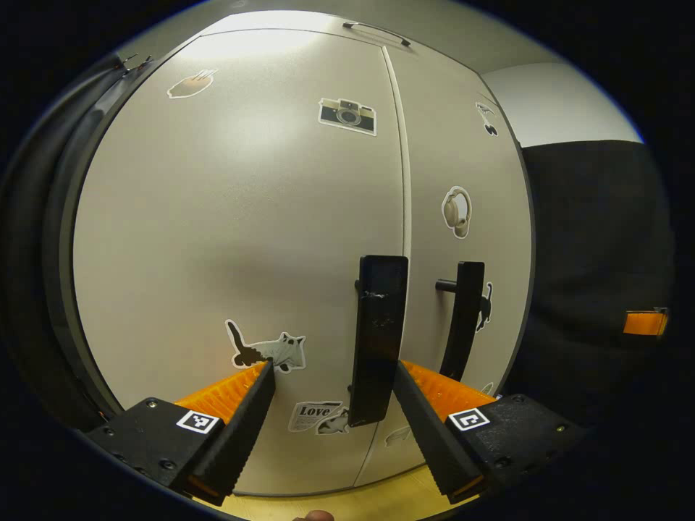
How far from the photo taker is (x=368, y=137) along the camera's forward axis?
14.9 cm

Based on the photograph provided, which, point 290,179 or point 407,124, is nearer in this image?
point 290,179

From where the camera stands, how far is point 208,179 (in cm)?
10.8

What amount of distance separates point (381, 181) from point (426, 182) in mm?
46

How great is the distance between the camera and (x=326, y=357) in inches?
5.61

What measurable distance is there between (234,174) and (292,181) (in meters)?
0.04

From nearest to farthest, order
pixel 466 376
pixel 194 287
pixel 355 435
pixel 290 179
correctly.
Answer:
pixel 194 287 → pixel 290 179 → pixel 355 435 → pixel 466 376

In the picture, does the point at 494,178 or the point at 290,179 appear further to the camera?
the point at 494,178

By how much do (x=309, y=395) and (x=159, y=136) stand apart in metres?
0.23

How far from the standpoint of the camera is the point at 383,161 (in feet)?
0.51

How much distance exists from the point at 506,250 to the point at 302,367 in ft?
0.83

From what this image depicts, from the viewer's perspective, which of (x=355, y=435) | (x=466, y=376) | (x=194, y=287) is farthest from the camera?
(x=466, y=376)

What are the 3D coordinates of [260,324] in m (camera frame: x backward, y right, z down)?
(-0.125, -0.051, 0.043)

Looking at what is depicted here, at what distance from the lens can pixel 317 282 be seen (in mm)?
138

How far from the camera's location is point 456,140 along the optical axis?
0.627 feet

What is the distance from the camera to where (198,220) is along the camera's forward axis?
0.354 ft

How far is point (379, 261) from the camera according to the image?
121 millimetres

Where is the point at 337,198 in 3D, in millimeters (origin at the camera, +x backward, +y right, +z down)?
(-141, -6, -44)

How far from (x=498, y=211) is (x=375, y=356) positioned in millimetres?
223

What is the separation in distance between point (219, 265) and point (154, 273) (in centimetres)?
4.2

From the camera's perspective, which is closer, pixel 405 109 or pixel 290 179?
pixel 290 179

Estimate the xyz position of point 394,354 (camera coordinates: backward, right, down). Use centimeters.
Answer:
(-12.7, 2.9, 6.4)

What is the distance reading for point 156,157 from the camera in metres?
0.09
